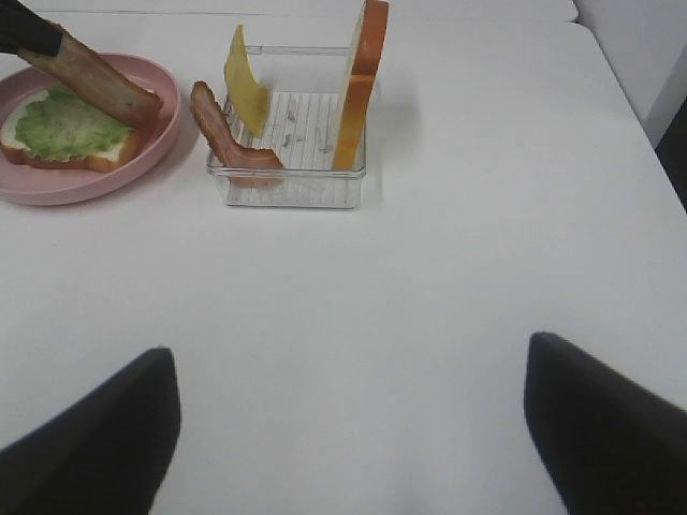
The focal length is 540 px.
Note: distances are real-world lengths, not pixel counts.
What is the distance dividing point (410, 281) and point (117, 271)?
0.769 ft

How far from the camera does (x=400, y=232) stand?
1.503ft

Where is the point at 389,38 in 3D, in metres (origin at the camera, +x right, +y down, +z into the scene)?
(0.055, -0.243, 0.652)

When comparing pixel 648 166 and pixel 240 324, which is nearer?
pixel 240 324

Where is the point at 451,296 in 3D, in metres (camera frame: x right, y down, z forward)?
(0.083, 0.045, 0.415)

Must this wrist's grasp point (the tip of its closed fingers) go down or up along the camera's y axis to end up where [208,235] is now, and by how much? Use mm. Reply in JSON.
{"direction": "up", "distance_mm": 34}

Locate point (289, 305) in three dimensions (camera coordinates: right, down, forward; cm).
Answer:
(-4.2, 5.1, 41.1)

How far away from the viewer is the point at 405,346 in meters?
0.389

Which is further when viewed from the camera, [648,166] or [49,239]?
[648,166]

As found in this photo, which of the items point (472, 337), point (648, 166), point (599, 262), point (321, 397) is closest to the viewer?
point (321, 397)

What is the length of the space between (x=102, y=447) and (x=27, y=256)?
1.375 ft

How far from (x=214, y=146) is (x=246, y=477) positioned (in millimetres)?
257

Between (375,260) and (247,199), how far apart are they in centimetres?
12.7

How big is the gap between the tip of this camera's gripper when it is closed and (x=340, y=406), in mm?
253

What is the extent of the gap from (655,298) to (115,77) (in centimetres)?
48.8

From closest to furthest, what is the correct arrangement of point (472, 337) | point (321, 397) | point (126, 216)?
point (321, 397), point (472, 337), point (126, 216)

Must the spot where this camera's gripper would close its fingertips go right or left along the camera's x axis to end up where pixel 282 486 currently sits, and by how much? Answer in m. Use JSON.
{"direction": "left", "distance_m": 0.037}

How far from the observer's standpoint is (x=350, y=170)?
1.460 ft

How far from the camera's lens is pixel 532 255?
441 millimetres

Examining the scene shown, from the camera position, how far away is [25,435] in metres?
0.349

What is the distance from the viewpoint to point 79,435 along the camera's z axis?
0.270ft

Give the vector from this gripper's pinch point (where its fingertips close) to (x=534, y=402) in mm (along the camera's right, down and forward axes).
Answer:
(41, 4, -4)

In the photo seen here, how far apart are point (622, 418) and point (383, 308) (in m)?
0.327

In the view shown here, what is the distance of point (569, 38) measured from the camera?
65.1cm

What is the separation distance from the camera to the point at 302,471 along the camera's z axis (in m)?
0.334

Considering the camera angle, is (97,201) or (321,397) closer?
(321,397)

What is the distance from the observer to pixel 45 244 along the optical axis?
1.479 ft
